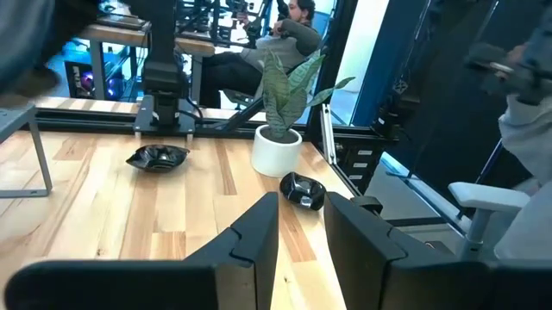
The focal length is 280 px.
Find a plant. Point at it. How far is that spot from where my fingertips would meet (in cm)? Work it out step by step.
Where the fingertips would meet: pixel (303, 206), depth ≈ 11.0 cm
Plant: pixel (285, 89), depth ≈ 49.2 cm
Ahead = object depth - fingertip depth = 49.2 - 11.0 = 38.2 cm
Right of the fingertips ≈ 0.2 cm
Down from the fingertips ≈ -13.9 cm
Straight-line distance = sqrt(ahead^2 + right^2 + down^2) = sqrt(38.2^2 + 0.2^2 + (-13.9)^2) = 40.7 cm
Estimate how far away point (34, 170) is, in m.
0.442
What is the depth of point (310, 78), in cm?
50.4
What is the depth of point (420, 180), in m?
2.351
